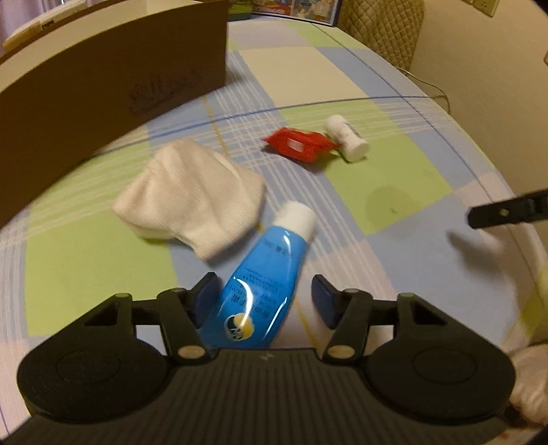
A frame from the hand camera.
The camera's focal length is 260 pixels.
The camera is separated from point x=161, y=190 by fourteen centimetres.
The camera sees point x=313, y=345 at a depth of fifteen centimetres.
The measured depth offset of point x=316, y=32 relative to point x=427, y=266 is twenty-six centimetres.
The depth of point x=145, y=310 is nine centimetres.
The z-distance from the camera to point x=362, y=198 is twenty-two centimetres.
